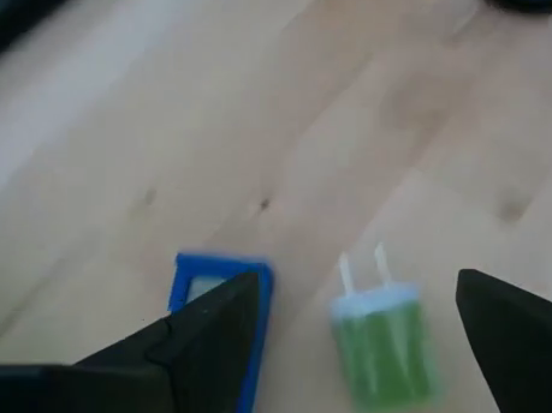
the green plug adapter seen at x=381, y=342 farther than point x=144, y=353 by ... 0.053 m
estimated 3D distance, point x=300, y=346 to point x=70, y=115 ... 0.151 m
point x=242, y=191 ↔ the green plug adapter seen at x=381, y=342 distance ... 0.082 m
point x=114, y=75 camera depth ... 0.200 m
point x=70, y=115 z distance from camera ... 0.195 m
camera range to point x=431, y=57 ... 0.175 m
